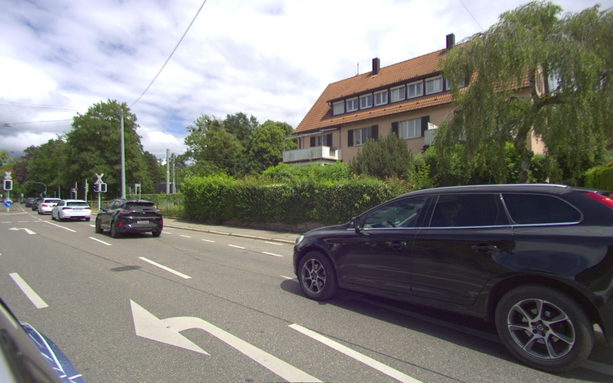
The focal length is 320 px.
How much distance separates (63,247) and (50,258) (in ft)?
6.54

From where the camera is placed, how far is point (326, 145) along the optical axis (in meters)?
26.6

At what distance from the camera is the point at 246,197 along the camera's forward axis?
629 inches

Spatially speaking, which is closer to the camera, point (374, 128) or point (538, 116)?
point (538, 116)

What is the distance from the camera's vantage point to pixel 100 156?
51.7 m

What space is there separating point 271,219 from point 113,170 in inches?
1858

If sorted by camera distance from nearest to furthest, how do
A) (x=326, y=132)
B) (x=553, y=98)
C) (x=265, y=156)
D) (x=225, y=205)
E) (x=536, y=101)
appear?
1. (x=553, y=98)
2. (x=536, y=101)
3. (x=225, y=205)
4. (x=326, y=132)
5. (x=265, y=156)

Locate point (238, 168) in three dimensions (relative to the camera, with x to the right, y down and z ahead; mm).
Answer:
(-13075, -4327, 65896)

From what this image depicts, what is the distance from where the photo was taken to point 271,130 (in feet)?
207

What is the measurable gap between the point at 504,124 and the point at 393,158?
5509mm

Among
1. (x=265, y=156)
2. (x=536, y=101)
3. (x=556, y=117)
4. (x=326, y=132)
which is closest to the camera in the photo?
(x=556, y=117)

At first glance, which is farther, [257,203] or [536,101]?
[257,203]

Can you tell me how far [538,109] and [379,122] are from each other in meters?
14.8

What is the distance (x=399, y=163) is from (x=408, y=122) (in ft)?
26.5

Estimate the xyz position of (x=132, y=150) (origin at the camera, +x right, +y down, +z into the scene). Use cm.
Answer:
(-2834, -649, 5334)

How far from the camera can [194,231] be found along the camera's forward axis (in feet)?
51.5

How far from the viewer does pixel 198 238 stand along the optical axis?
12556mm

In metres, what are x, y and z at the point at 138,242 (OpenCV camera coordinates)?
(-5.63, 1.73, 11.01)

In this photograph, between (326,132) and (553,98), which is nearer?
(553,98)

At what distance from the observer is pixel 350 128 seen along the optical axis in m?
24.9

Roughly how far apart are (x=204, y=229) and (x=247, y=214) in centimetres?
221

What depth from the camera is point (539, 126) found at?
8.61 m

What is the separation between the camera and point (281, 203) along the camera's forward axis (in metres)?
14.4
